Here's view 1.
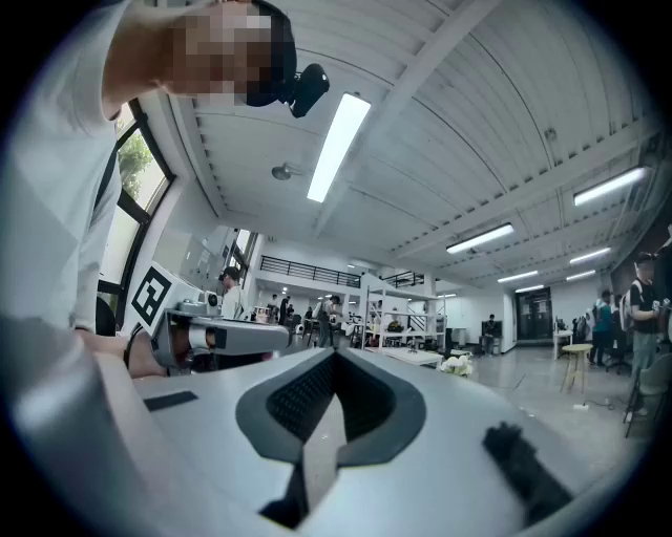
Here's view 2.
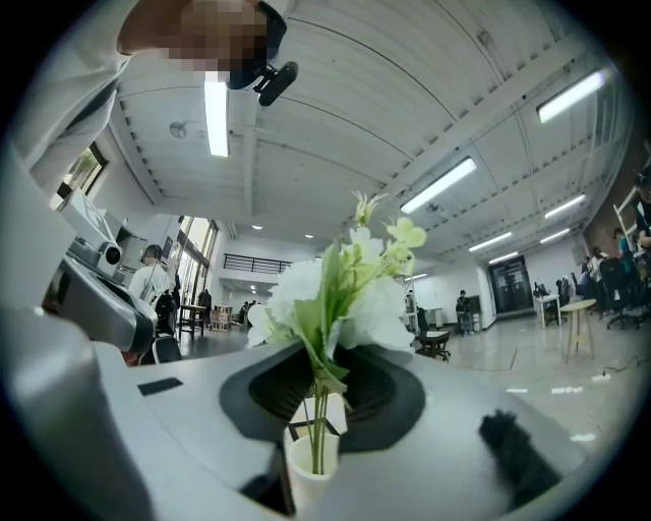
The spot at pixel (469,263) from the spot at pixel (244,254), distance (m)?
About 8.53 meters.
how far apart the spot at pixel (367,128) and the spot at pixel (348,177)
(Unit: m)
About 0.77 meters.
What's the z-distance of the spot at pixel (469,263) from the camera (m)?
About 4.01 meters.
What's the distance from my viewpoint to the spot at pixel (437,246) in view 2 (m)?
About 4.21 meters.
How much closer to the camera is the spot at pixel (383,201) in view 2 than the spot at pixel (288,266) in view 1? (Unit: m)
3.79 meters.
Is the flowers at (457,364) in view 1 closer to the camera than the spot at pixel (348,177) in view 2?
Yes.
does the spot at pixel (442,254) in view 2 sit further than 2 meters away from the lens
Yes.
